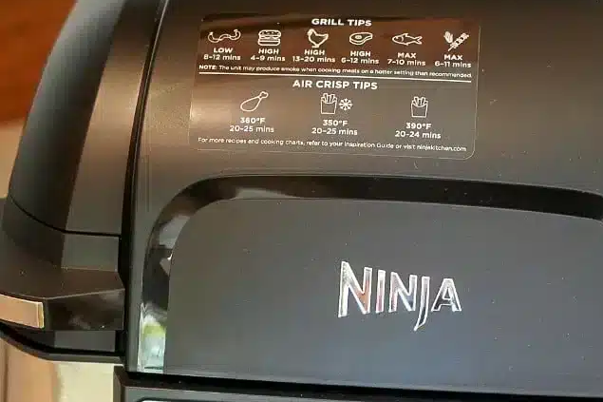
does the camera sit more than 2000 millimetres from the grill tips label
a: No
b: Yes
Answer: a: No
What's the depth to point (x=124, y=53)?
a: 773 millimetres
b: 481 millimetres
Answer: a: 773 millimetres
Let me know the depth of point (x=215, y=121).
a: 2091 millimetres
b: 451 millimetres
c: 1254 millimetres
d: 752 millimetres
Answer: d: 752 millimetres
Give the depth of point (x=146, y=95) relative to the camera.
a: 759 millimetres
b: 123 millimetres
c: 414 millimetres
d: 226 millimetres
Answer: a: 759 millimetres
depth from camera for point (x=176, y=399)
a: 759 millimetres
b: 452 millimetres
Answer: a: 759 millimetres
